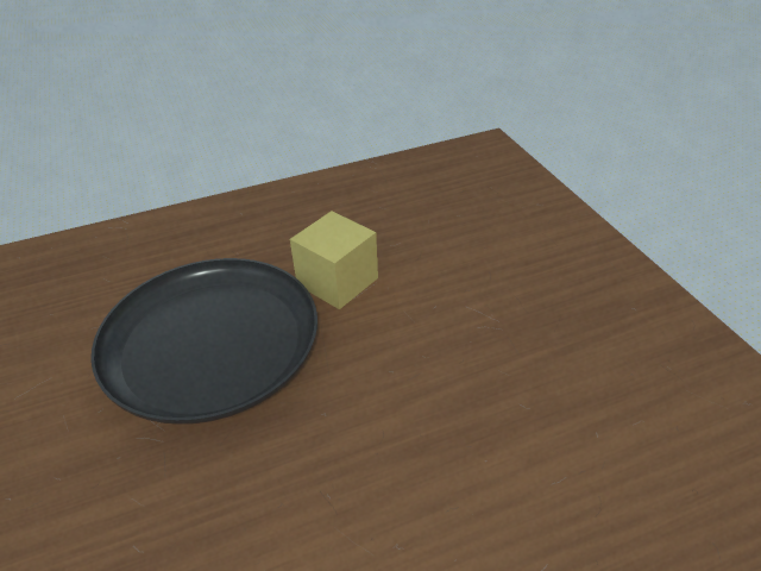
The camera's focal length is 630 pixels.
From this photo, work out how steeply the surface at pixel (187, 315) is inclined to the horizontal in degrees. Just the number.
0
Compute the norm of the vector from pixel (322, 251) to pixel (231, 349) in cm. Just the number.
10
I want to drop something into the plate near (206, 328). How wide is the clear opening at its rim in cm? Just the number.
16
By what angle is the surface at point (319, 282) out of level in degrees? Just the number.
90
